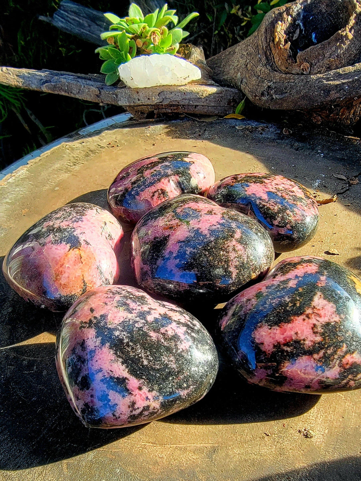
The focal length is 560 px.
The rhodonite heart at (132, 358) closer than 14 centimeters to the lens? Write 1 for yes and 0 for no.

0

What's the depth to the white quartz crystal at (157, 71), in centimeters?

Somewhere near 44.9 centimeters.

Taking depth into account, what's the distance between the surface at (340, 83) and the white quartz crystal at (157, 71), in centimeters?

About 14.3 centimeters apart.

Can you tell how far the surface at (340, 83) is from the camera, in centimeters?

Roughly 40.4 centimeters from the viewpoint.

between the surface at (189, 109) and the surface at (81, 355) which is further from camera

Probably the surface at (189, 109).

